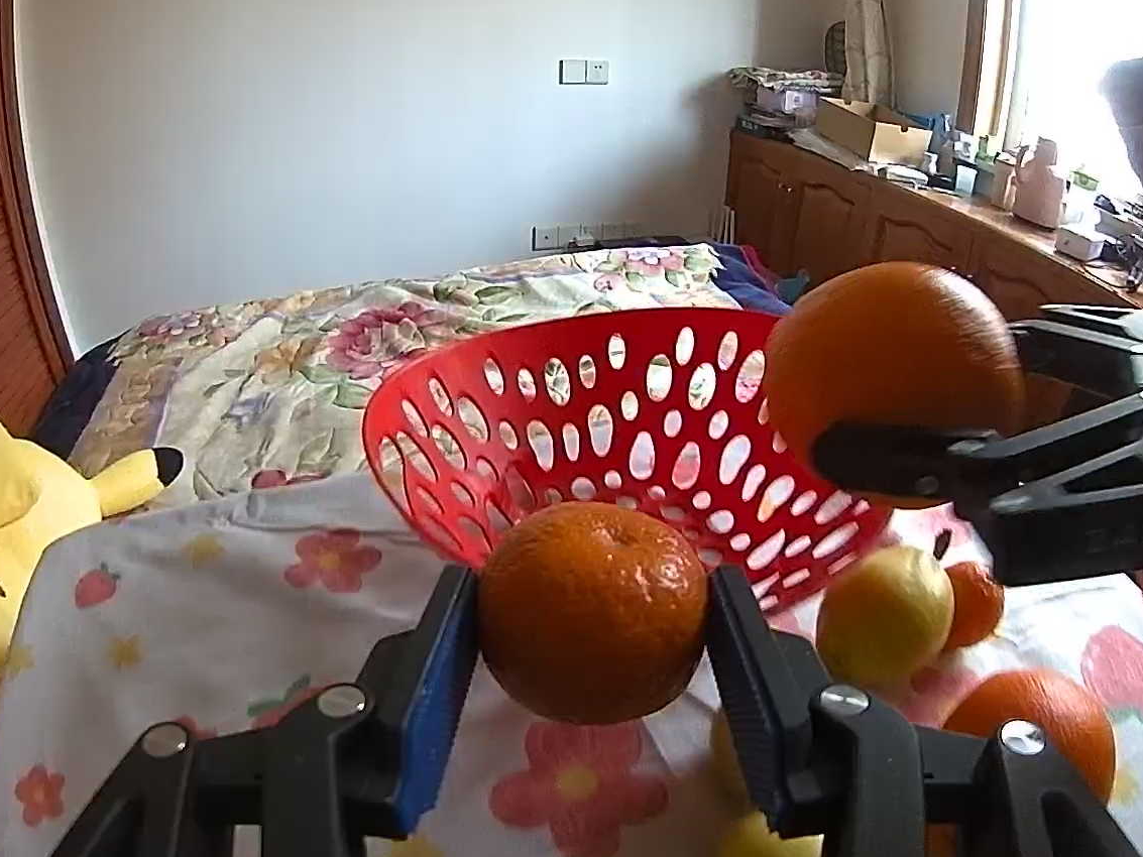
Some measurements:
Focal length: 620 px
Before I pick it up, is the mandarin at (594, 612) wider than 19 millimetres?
yes
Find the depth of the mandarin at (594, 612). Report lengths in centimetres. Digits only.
10.2
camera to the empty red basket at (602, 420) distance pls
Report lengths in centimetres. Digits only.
38.1
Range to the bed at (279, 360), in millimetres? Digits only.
1026
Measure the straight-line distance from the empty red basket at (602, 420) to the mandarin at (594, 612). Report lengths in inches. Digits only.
11.1
